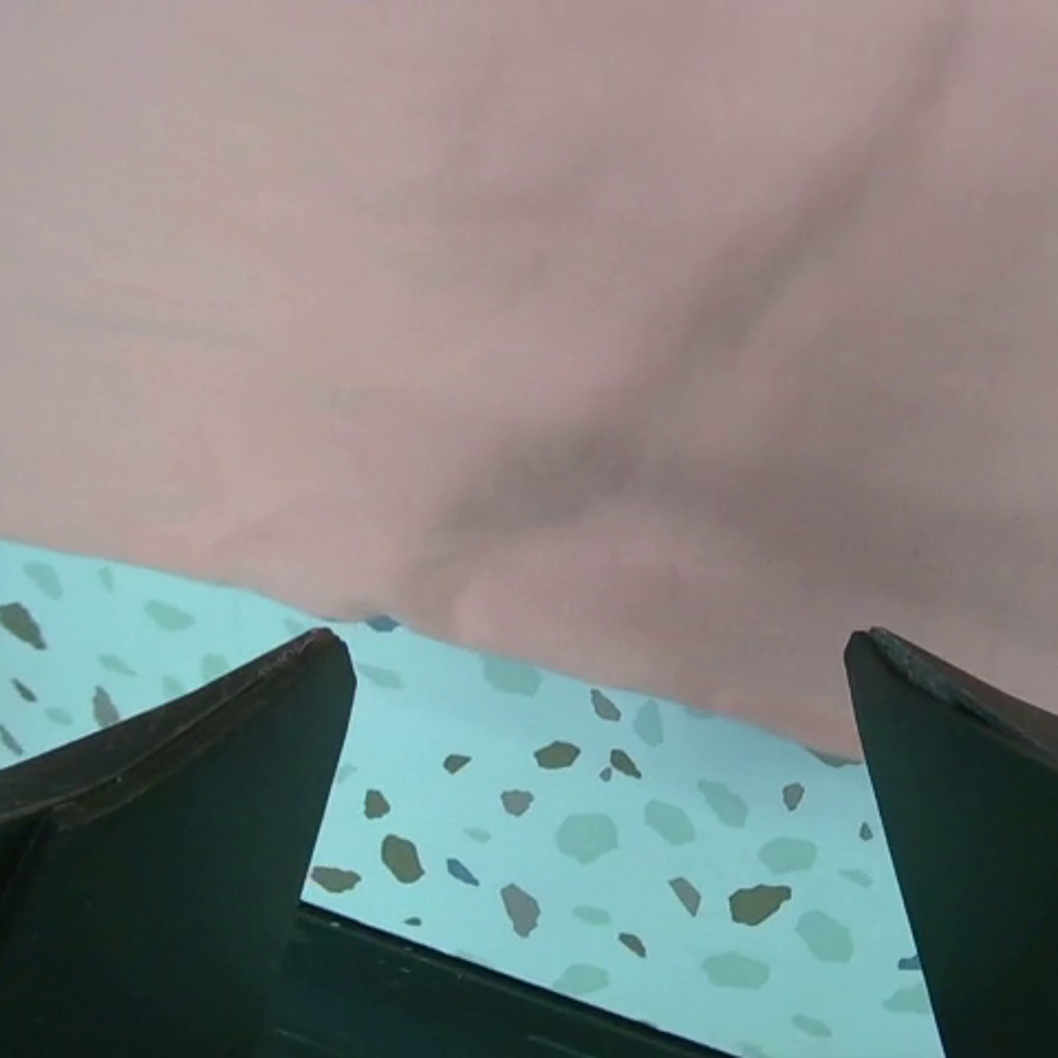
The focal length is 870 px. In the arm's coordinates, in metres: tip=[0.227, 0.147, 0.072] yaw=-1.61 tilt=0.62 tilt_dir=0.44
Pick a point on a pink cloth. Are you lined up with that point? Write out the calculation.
Pink cloth: pixel (657, 347)
Going straight down, the gripper lands at: (673, 543)
Error right in the picture ≈ -0.005 m
Error up in the picture ≈ 0.045 m
Picture right, in the arm's axes = (cos(yaw), sin(yaw)) = (cos(-1.61), sin(-1.61)) = (-0.039, -0.999)
Picture up, in the arm's axes = (-sin(yaw), cos(yaw)) = (0.999, -0.039)
Move = error right * picture right + error up * picture up = -0.005 * (-0.039, -0.999) + 0.045 * (0.999, -0.039) = (0.045, 0.003) m
New position = tip + move = (0.227, 0.147) + (0.045, 0.003) = (0.272, 0.150) m
Length of the move = sqrt(0.045^2 + 0.003^2) = 0.045 m
Lined up (within 0.02 m)? 0.045 >= 0.02, so no
